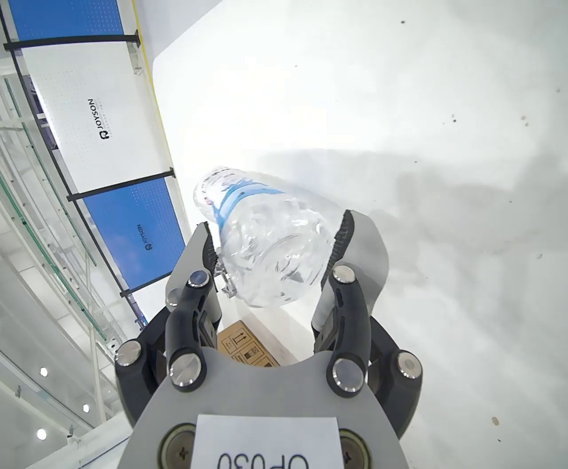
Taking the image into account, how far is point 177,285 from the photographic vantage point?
89mm

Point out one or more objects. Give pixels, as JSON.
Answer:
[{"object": "clear water bottle", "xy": [266, 240]}]

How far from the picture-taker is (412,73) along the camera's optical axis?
0.255ft

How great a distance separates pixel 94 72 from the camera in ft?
6.523

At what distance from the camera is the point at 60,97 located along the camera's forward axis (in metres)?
1.898

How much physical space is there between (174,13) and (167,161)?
1612mm

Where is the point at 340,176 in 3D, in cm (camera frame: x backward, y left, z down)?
(-12.5, -4.1, -2.9)

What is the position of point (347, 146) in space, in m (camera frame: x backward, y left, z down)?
(-0.113, -0.042, -0.043)

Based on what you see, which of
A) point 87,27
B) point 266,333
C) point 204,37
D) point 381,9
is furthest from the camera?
point 87,27

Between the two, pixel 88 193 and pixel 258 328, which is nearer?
pixel 258 328

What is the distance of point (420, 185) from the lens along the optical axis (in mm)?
91

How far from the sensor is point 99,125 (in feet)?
7.089

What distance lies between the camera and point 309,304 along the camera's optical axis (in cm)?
20.5

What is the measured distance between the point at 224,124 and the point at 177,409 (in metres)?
0.221

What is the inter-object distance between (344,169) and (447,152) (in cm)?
5.1

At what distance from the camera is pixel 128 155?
7.887 feet

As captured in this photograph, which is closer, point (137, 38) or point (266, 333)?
point (266, 333)

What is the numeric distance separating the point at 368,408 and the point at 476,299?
78 mm
